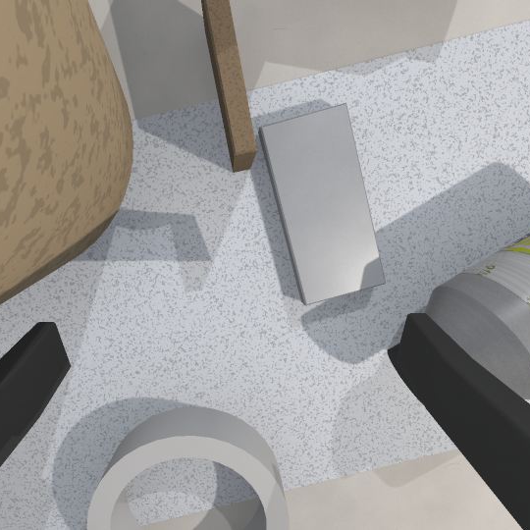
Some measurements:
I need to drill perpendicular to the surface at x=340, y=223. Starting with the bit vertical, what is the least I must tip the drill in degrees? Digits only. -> 0
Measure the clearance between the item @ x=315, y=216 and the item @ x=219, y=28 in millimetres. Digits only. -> 7
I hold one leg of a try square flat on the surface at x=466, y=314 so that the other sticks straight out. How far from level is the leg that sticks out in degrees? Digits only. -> 24
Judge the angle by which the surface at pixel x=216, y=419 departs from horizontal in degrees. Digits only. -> 90
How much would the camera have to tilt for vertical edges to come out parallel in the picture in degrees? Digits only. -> 80
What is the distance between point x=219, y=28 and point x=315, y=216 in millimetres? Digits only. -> 84
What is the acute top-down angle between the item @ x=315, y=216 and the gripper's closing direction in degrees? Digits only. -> 76
